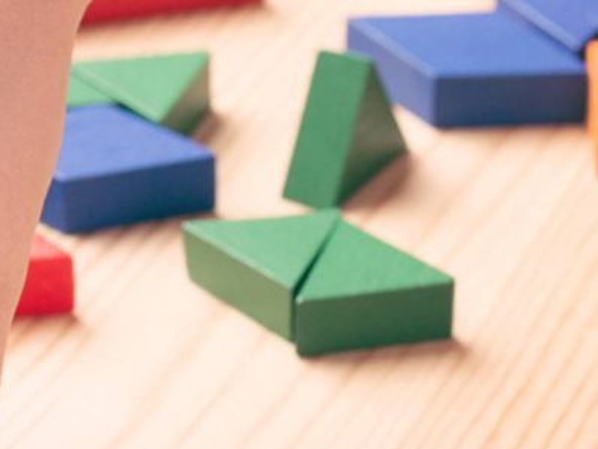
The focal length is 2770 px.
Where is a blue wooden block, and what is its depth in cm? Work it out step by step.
Location: (473, 70)
Edges: (349, 43), (585, 91)
Size in the image = √((585 - 349)² + (91 - 43)²) = 241 px
True size ≈ 4.4 cm
Depth = focal length · true size / size in the image = 2770 · 4.4 / 241 = 50.6 cm
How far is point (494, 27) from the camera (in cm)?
51.4
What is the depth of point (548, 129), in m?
0.50
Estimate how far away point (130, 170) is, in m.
0.48
